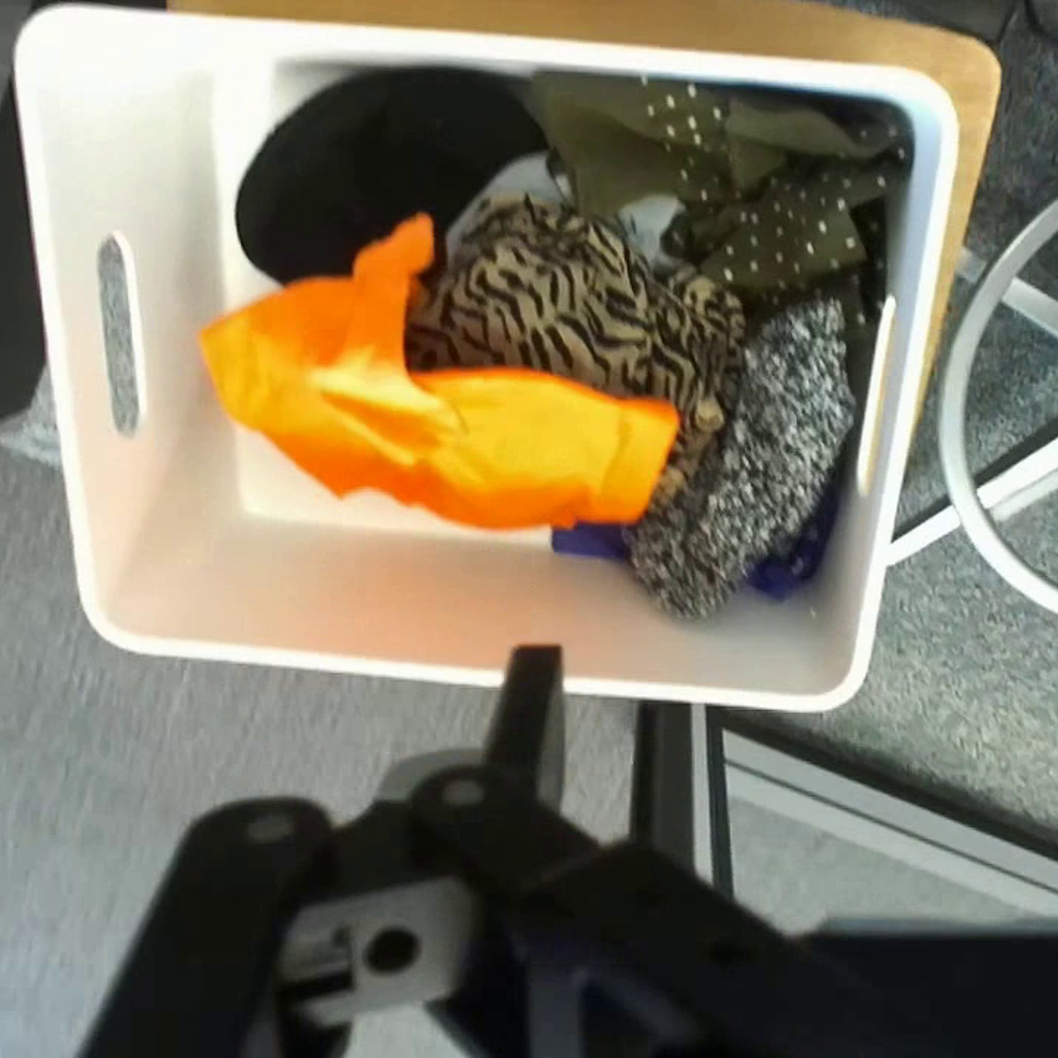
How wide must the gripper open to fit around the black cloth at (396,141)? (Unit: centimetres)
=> 7cm
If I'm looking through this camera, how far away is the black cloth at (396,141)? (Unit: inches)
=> 21in
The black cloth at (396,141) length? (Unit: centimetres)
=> 16cm
